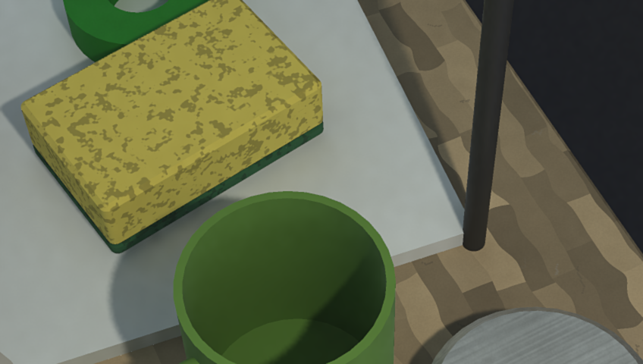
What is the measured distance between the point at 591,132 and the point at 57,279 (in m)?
0.671

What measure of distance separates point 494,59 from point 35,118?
0.639ft

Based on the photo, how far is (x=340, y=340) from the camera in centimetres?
54.2

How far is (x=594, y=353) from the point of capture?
1.643ft

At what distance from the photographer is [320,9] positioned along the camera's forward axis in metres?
0.636

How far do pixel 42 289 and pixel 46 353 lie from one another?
1.13 inches

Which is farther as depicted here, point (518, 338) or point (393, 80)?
point (393, 80)

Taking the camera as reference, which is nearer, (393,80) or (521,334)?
(521,334)

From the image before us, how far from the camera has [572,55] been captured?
112.2cm

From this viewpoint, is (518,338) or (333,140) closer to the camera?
(518,338)

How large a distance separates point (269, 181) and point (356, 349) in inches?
5.83

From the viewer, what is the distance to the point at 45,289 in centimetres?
55.4

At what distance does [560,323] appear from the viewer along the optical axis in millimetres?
508

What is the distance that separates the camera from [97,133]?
557mm

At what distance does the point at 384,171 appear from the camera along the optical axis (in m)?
0.583

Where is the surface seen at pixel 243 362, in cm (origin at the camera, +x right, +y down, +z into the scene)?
(-3.0, 6.9, 53.8)

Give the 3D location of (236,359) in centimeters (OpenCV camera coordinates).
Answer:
(-3.3, 6.8, 53.9)
